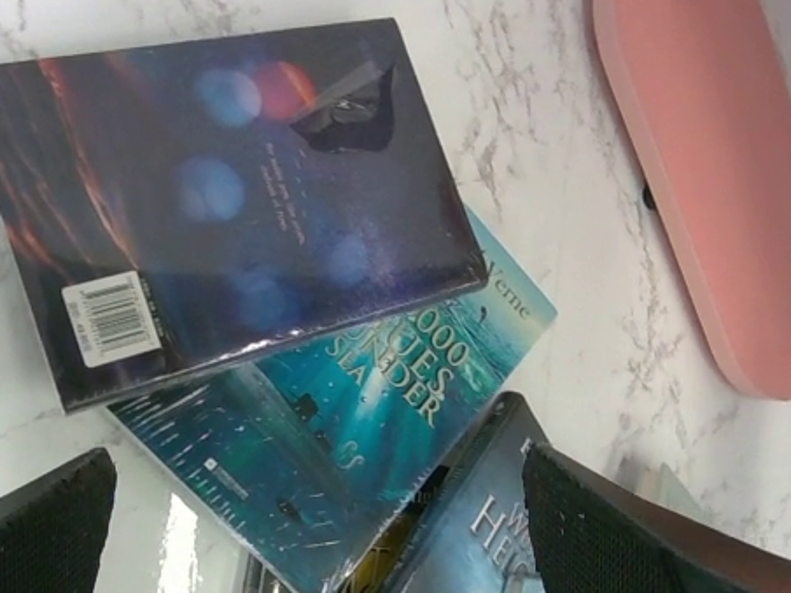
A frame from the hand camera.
Input: Splitting the photo down the middle, which half would be safe to throw away if the dark blue book at (x=224, y=202) is needed, left or right?
Output: right
Input: If you cropped rows off the bottom of the photo one at a time, which of the dark blue book at (x=224, y=202) or the teal book at (x=308, y=443) would disappear first?
Output: the teal book
